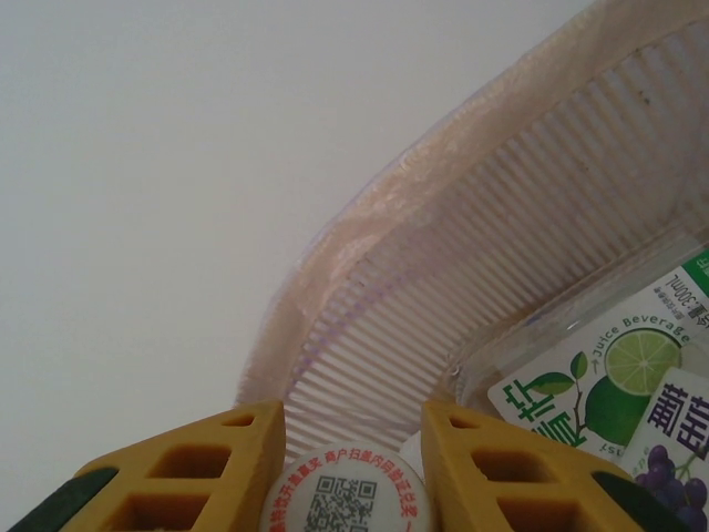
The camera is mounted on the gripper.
Q1. Measure the straight-line distance from pixel (28, 108) to pixel (494, 221). (in m)
A1. 0.282

Q2. Tell me the distance from the camera to pixel (494, 221). (in m)
A2. 0.196

Q3. How far away does pixel (647, 428) sit from the point where this was shot? (in m)
A3. 0.132

Q4. Pixel (28, 108) — depth? (in m)
A4. 0.265

Q5. Quick one: depth of pixel (73, 147)? (in m)
A5. 0.279

Q6. How much distance separates the camera from pixel (154, 183)? (in m)
A6. 0.296

Q7. Along the viewing direction, how far away is pixel (336, 418)? (in m)
A7. 0.209

